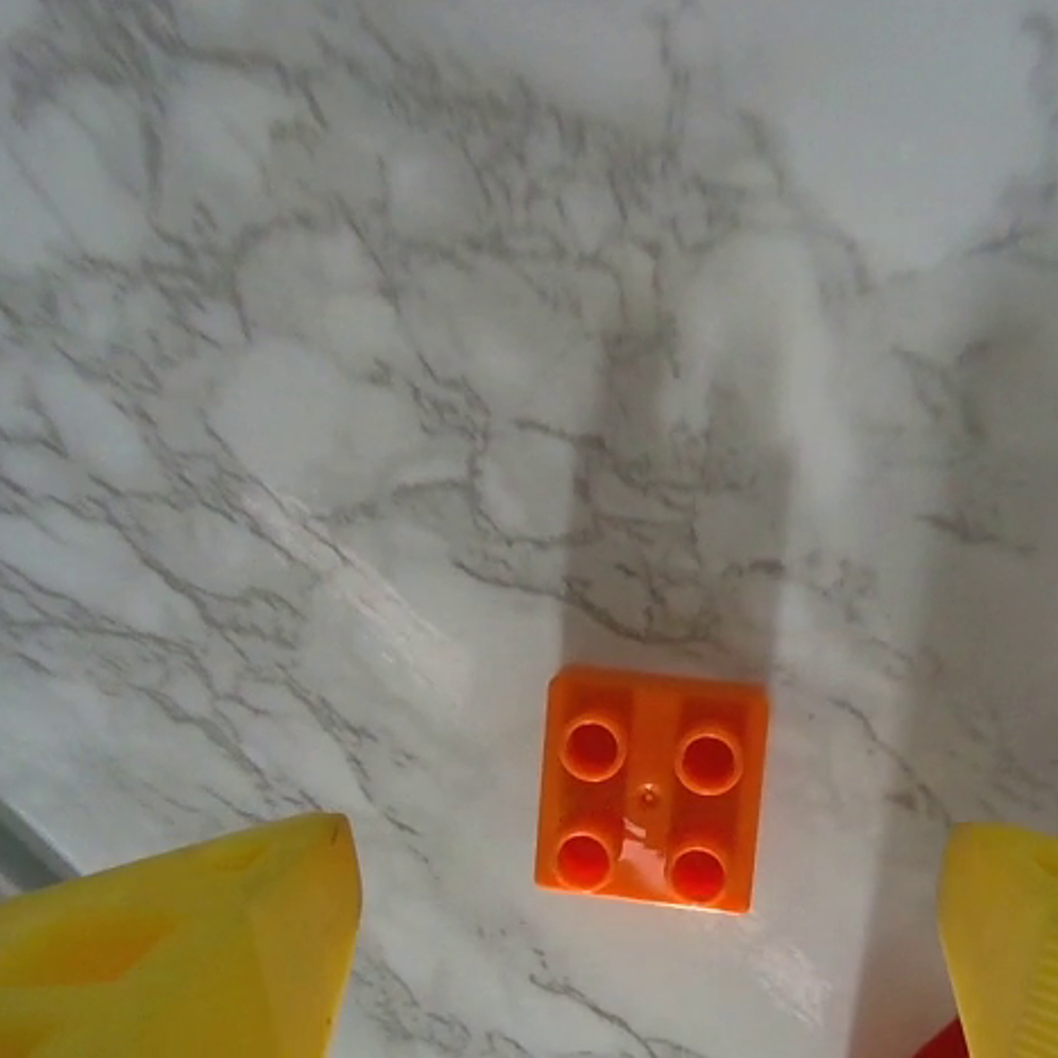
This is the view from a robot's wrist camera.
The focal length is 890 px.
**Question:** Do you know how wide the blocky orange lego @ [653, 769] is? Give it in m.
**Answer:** 0.031

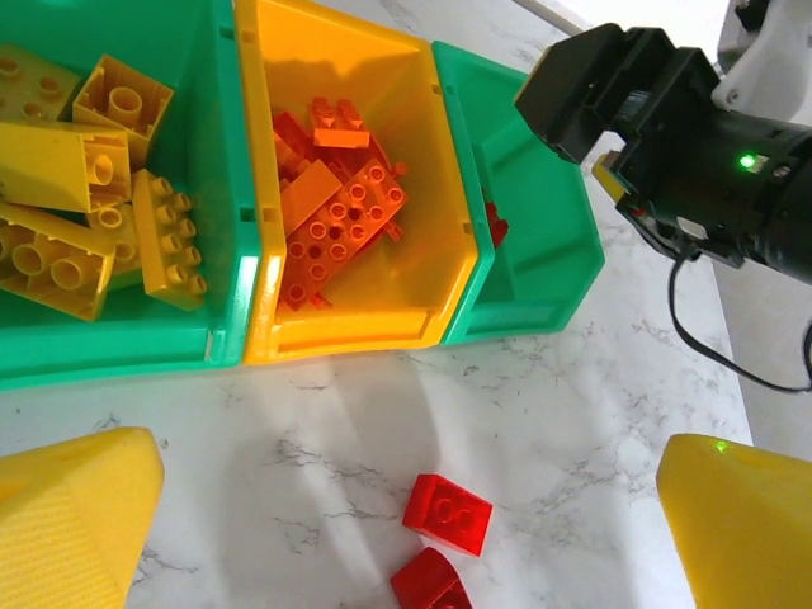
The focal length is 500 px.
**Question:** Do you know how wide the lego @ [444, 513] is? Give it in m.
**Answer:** 0.033

